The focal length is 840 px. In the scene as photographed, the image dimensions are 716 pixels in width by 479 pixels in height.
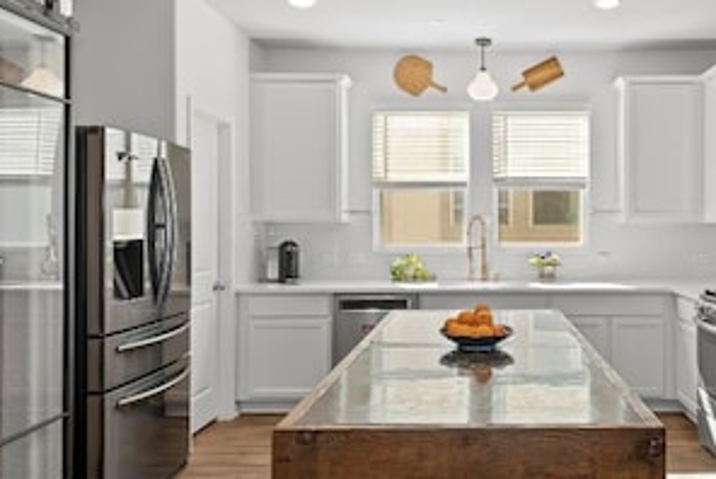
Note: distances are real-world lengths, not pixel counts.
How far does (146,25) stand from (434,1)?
5.44ft

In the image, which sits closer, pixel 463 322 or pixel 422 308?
pixel 463 322

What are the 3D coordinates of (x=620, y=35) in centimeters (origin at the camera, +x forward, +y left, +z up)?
(579, -188, 147)

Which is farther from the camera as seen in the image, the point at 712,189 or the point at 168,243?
the point at 712,189

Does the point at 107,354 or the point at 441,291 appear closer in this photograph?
the point at 107,354

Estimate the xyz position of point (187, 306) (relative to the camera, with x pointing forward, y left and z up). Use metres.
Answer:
(4.66, 0.89, -0.36)

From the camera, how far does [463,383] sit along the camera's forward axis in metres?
2.19

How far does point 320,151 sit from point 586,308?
2216mm

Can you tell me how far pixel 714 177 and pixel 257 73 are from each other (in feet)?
11.1

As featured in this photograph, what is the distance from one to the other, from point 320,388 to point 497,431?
62cm

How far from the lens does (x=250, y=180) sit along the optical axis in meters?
6.21

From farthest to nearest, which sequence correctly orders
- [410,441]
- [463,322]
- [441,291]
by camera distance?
[441,291]
[463,322]
[410,441]

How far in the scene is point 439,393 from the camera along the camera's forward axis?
2.08 metres

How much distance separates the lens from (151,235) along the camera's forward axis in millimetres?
4188

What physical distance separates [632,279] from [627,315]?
776 millimetres

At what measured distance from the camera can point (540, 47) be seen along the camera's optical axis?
625 centimetres

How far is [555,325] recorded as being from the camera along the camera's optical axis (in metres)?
3.35

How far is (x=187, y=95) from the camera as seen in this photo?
509 cm

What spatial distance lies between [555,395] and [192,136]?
149 inches

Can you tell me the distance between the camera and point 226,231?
582 cm

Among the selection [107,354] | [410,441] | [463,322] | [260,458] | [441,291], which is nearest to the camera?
[410,441]

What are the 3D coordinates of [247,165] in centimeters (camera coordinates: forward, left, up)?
(617, 76, 53)

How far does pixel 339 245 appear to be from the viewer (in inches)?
259
